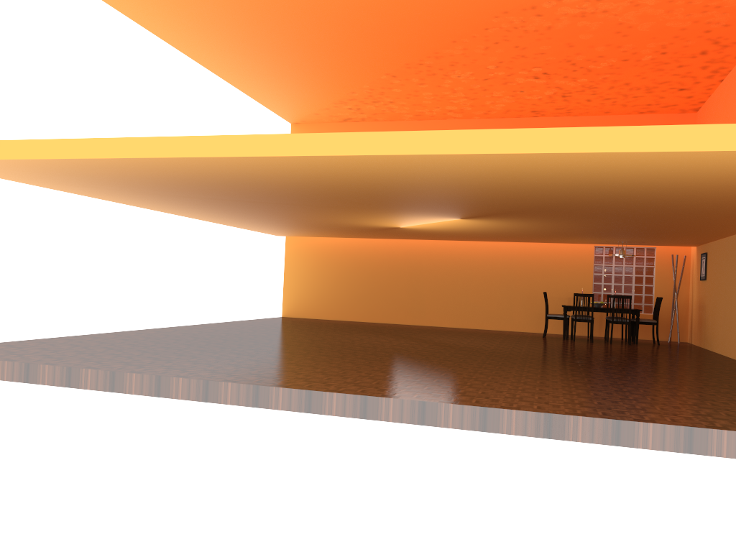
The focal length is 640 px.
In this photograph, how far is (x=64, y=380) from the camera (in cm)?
523

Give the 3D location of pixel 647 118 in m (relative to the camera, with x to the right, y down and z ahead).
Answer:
(5.20, -2.93, 11.87)

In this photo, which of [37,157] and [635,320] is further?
[635,320]

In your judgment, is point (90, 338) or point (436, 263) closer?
point (90, 338)

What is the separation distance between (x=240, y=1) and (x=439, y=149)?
4.70 meters

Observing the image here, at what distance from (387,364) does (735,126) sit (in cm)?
369

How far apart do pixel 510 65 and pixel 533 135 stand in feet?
19.5

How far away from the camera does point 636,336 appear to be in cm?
1053

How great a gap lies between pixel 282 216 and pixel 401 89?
3.50 m

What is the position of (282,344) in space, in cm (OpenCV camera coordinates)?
(-106, 84, 785)

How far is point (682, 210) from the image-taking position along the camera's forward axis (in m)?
6.71

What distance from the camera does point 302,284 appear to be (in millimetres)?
13670

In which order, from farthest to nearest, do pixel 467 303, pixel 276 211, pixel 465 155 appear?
pixel 467 303
pixel 276 211
pixel 465 155

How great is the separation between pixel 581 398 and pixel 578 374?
153cm

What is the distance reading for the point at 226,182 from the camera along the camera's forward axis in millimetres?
6163

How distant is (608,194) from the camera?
230 inches

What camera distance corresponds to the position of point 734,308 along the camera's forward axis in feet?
28.8

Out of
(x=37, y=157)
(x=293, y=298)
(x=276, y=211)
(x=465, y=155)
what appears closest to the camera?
(x=465, y=155)

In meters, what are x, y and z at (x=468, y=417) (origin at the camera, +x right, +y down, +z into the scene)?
(0.68, 0.96, 4.32)

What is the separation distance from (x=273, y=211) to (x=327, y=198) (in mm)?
1847

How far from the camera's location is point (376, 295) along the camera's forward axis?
13220 mm

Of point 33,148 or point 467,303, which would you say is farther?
point 467,303

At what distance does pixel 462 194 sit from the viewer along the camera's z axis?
6252mm
